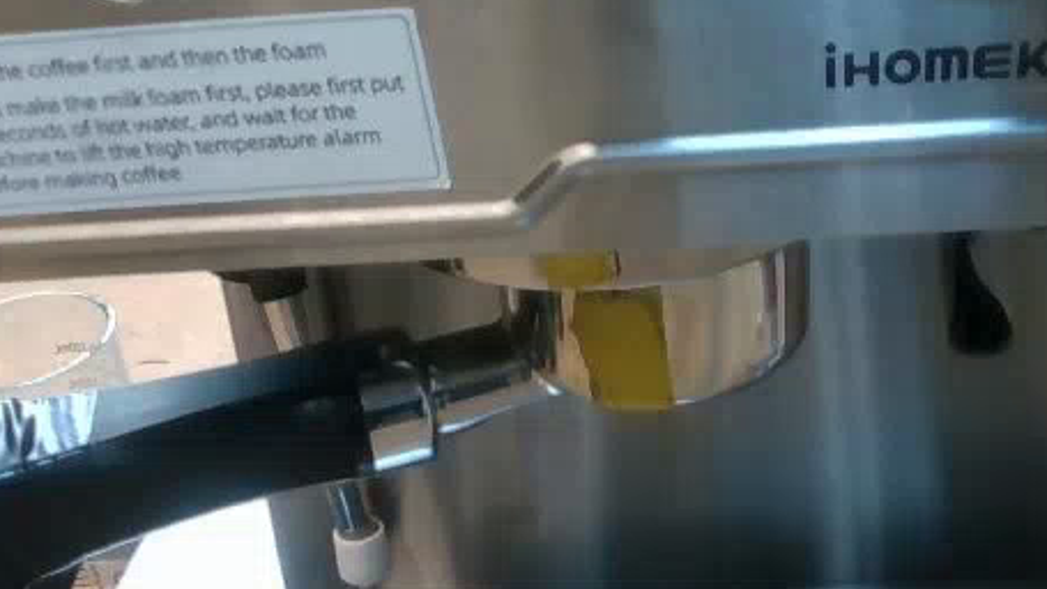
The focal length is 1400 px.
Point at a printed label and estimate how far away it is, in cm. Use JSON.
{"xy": [304, 104], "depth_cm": 18.0}
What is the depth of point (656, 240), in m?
0.192
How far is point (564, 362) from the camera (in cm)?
24.8
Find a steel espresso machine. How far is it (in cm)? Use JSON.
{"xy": [548, 106], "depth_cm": 18.1}
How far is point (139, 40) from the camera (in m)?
0.175
